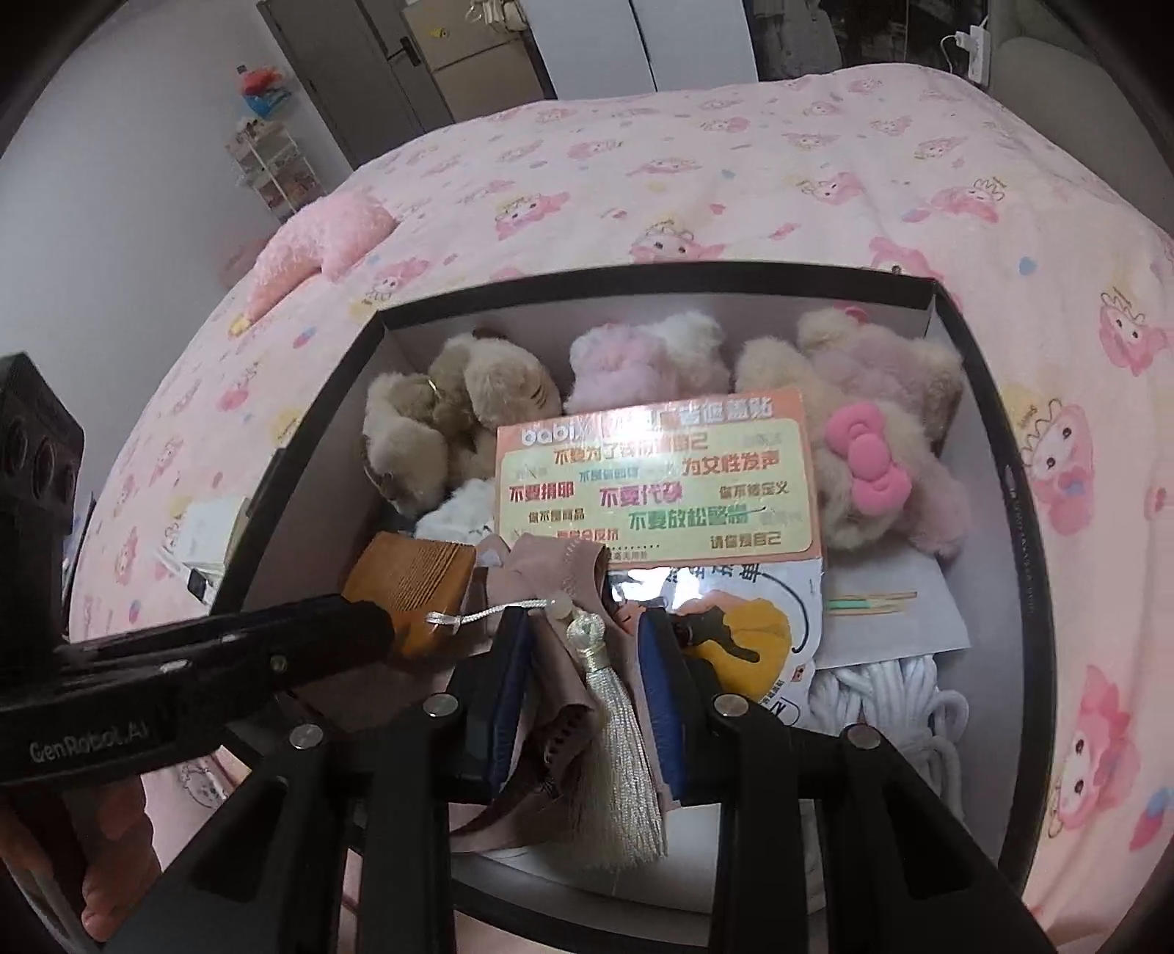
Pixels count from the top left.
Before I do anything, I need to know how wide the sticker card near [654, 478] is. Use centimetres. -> About 5.2cm.
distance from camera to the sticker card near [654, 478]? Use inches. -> About 5.5in.
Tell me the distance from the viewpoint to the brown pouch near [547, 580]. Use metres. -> About 0.133m.
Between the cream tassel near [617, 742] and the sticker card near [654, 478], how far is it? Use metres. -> About 0.079m.
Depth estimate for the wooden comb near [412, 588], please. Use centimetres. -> About 15.1cm.
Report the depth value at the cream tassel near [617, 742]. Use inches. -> About 4.1in.
